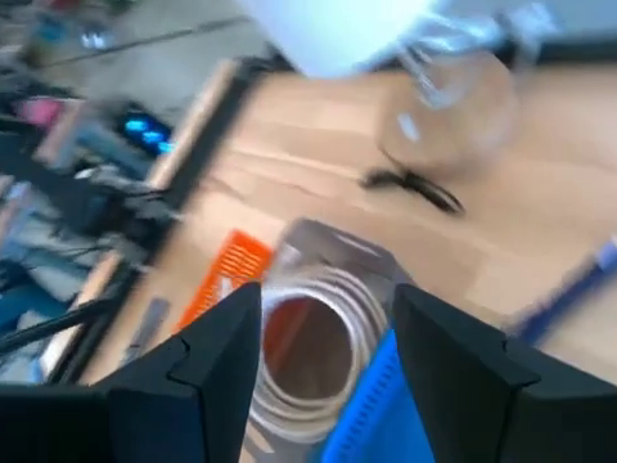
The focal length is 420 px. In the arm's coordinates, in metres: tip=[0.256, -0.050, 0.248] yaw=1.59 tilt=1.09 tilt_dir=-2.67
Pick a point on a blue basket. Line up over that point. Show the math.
Blue basket: at (378, 435)
Where the gripper would land: (563, 418)
Gap right in the image ~ -0.133 m
Gap up in the image ~ -0.003 m
Image right, in the arm's axes = (cos(yaw), sin(yaw)) = (cos(1.59), sin(1.59)) = (-0.019, 1.000)
Image up, in the arm's axes = (-sin(yaw), cos(yaw)) = (-1.000, -0.019)
Move = gap right * image right + gap up * image up = -0.133 * (-0.019, 1.000) + (-0.003) * (-1.000, -0.019) = (0.006, -0.133) m
New position = tip + move = (0.256, -0.050) + (0.006, -0.133) = (0.262, -0.183) m
Distance to move = sqrt(0.006**2 + (-0.133)**2) = 0.133 m
Already lined up (within 0.02 m)? 0.133 >= 0.02, so no
